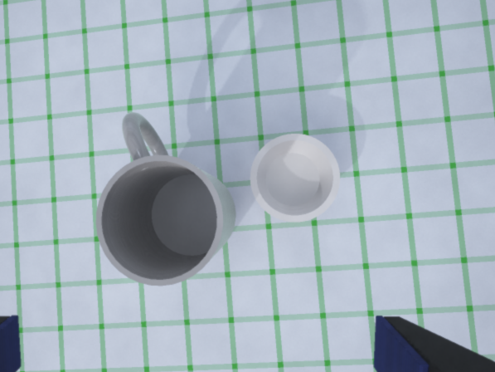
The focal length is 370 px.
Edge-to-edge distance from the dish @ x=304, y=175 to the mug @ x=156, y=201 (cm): 1.6 cm
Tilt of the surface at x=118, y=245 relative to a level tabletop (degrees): 90°
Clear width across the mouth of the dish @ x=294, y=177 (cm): 5.0 cm
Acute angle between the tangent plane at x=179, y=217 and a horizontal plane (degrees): 0°
